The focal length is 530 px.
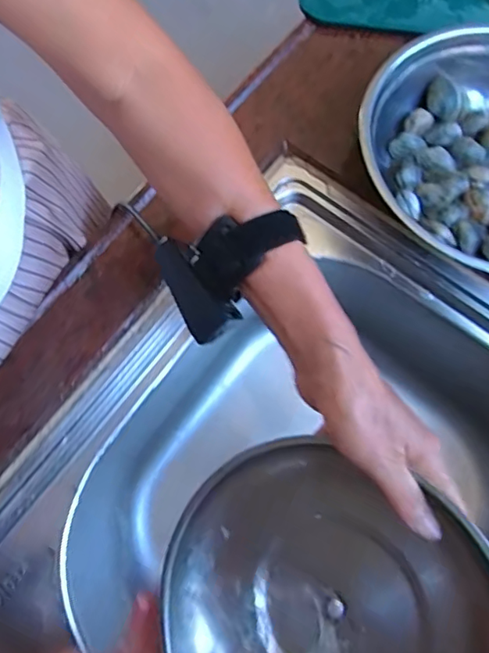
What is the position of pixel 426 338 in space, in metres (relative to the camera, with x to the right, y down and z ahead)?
(0.176, 0.002, 0.533)

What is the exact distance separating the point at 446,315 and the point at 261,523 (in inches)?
9.00

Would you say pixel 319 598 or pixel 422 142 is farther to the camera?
pixel 422 142

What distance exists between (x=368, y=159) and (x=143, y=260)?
8.01 inches

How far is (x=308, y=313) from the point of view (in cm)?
29.7

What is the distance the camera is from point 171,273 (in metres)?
0.345

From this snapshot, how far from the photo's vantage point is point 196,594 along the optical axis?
38.4cm

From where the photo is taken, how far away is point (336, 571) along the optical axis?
0.375m

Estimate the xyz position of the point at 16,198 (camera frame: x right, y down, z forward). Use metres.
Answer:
(-0.157, -0.092, 0.346)

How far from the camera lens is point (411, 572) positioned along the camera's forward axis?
1.166 ft

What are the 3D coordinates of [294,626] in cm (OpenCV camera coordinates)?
(3.0, 18.0, 38.1)

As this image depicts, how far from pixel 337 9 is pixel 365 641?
1.716 feet

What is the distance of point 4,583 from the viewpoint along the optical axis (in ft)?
1.392

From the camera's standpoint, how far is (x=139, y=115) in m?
0.276

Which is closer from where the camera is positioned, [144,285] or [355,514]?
[355,514]

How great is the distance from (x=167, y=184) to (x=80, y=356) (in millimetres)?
185

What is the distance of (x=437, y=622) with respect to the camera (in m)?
0.349

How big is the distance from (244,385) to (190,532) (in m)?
0.290

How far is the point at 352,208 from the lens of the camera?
0.462 meters

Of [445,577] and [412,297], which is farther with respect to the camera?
[412,297]
